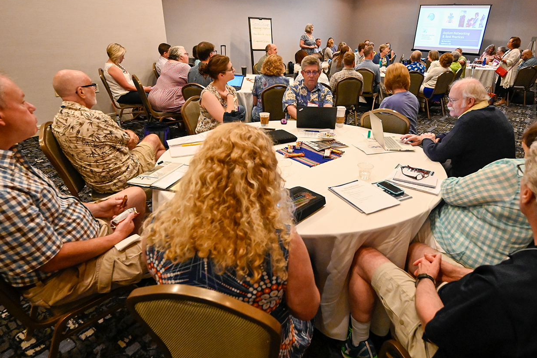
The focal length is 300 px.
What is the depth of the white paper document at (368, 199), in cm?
144.1
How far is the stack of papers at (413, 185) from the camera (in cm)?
159.8
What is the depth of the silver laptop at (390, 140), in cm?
213.1
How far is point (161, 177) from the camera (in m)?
1.650
